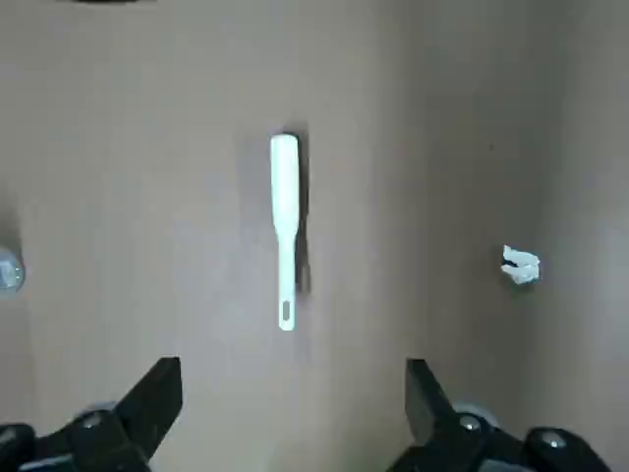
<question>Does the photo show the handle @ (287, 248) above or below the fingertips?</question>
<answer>In the photo, the handle @ (287, 248) is above the fingertips.</answer>
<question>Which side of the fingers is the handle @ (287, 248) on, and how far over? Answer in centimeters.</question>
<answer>That's 4.3cm left.</answer>
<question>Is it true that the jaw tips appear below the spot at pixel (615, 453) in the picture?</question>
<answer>No.</answer>
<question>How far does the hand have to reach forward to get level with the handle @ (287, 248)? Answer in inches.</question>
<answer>16.8in from the fingertips.</answer>
